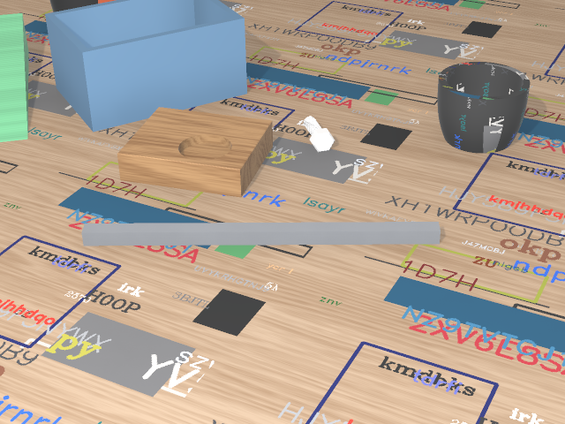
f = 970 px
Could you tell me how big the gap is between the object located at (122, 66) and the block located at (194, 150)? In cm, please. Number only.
2.8

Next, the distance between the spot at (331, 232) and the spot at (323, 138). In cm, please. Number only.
12.4

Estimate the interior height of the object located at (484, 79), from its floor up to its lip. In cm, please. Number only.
4.5

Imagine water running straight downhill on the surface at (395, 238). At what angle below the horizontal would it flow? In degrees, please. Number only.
90

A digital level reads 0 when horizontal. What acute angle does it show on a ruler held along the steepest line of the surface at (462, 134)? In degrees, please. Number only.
78

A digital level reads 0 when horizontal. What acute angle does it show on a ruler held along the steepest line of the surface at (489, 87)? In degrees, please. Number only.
86

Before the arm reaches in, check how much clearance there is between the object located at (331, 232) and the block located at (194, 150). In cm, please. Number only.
4.8

